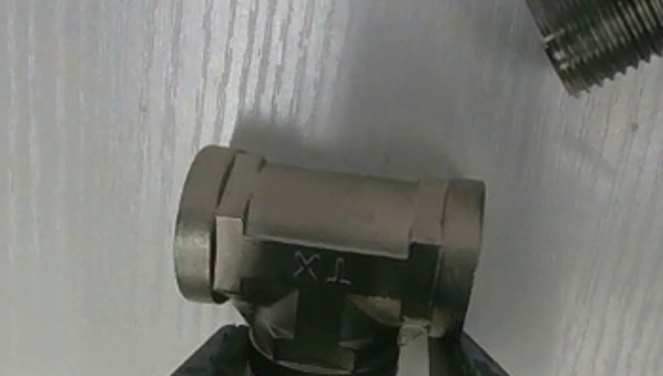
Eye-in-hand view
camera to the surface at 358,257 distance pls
Estimated at 4.8 in.

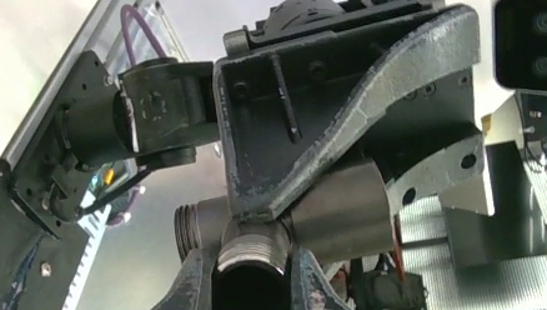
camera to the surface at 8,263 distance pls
Estimated at 15.7 in.

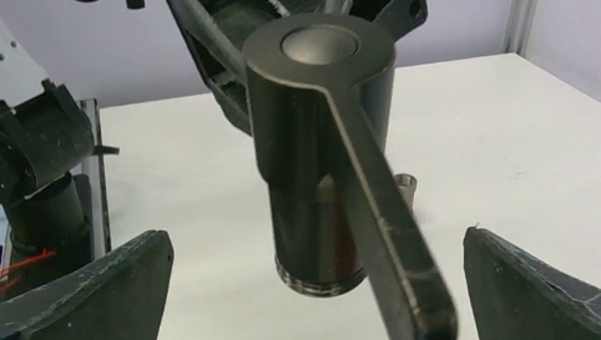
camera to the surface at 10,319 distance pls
Estimated at 3.4 in.

